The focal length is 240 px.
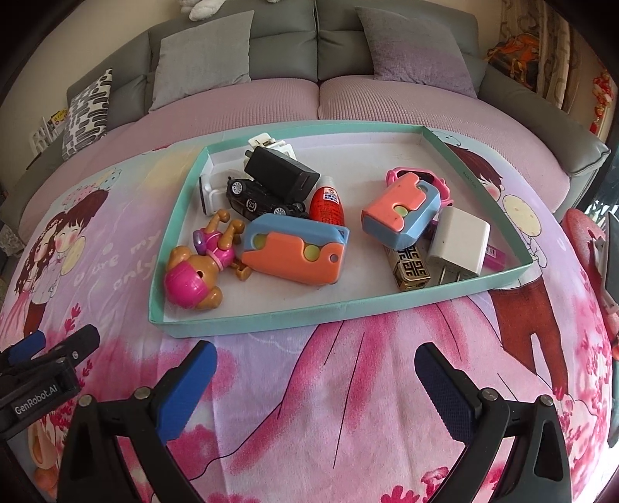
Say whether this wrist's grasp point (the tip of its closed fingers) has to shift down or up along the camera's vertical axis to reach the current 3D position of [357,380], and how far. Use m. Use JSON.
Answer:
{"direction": "down", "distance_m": 0.028}

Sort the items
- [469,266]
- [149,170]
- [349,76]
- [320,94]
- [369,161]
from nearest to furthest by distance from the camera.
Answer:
1. [469,266]
2. [369,161]
3. [149,170]
4. [320,94]
5. [349,76]

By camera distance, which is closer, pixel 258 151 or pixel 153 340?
pixel 153 340

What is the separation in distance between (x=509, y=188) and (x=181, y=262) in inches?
14.27

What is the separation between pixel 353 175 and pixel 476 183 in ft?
0.434

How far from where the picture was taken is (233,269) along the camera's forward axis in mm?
178

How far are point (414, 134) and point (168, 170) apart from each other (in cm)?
35.3

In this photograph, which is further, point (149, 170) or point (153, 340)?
point (149, 170)

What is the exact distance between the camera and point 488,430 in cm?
4.4

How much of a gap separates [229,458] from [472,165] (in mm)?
393

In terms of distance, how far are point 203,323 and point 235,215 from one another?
0.113m

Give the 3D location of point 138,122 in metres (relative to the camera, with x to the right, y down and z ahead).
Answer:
(-0.604, -0.519, 0.528)

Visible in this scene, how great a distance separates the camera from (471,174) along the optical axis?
0.194m

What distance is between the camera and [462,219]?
0.470 feet

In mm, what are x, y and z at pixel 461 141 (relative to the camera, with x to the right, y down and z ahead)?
(242, -217, 290)

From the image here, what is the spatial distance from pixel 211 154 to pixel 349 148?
0.174 meters

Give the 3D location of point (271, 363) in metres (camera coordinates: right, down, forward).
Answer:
(-0.027, 0.057, 0.141)

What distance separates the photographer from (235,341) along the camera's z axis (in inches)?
5.91

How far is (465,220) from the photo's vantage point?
14.3 cm

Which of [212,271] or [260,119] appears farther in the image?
[260,119]

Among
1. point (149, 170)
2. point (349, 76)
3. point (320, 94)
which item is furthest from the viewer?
point (349, 76)

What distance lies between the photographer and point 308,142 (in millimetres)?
266

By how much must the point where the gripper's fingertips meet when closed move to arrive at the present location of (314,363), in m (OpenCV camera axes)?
(0.000, 0.019, 0.010)

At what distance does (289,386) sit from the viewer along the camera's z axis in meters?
0.132

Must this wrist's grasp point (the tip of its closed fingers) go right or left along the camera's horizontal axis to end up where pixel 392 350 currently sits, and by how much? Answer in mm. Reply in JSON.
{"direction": "right", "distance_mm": 48}

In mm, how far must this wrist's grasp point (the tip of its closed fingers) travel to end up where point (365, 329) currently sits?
38

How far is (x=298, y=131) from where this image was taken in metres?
0.254
